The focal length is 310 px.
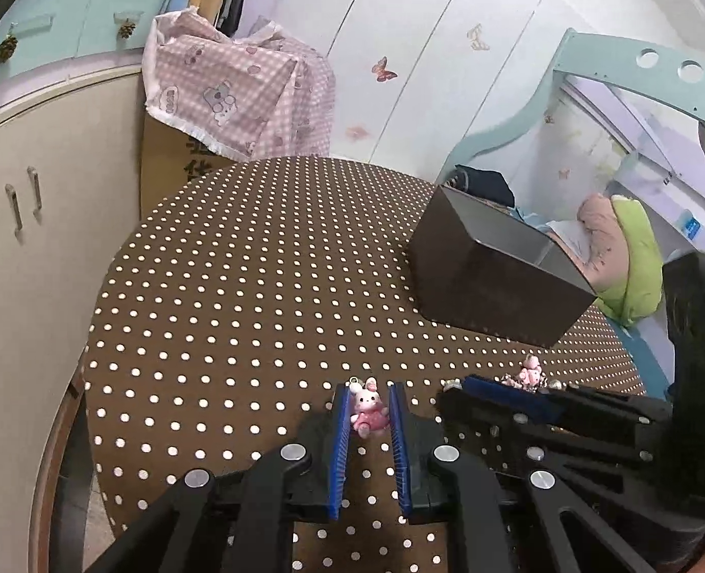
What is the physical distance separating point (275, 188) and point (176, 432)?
0.25 m

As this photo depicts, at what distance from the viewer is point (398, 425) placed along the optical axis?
9.0cm

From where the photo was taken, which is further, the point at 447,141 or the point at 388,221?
the point at 447,141

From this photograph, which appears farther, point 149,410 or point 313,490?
point 149,410

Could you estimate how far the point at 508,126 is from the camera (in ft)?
4.60

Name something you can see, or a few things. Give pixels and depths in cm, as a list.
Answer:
- pink bunny charm (367, 407): 12.3 cm

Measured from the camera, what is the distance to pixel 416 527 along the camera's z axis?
0.11 metres

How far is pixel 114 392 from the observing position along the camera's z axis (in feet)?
0.35

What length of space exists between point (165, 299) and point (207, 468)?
0.10m

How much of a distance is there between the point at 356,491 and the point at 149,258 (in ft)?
0.60

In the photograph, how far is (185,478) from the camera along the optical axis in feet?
0.20

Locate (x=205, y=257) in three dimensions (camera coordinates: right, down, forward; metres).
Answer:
(-0.097, -0.021, 0.194)

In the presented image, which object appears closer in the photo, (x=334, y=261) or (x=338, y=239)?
(x=334, y=261)

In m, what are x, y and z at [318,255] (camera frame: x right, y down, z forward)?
(-0.025, -0.023, 0.235)

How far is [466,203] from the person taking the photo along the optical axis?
10.08 inches

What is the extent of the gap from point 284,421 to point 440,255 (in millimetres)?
147

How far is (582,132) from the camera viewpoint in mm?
1360

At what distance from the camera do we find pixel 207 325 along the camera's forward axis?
0.508 ft
